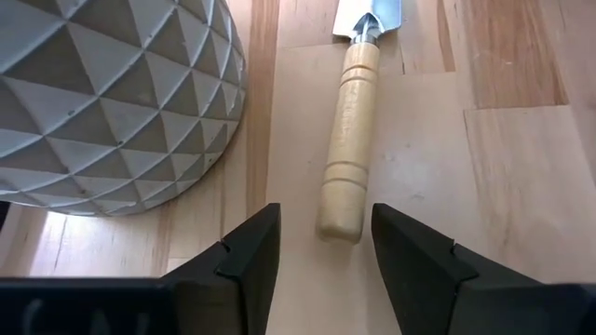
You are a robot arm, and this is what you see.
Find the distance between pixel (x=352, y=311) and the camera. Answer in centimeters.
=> 11.7 cm
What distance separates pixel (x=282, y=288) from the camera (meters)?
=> 0.124 m
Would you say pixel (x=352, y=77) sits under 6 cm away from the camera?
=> no
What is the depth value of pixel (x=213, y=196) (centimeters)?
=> 14.3 cm
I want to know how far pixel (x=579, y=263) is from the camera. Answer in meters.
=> 0.110 m
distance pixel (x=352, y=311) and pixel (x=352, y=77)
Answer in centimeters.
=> 9.9 cm
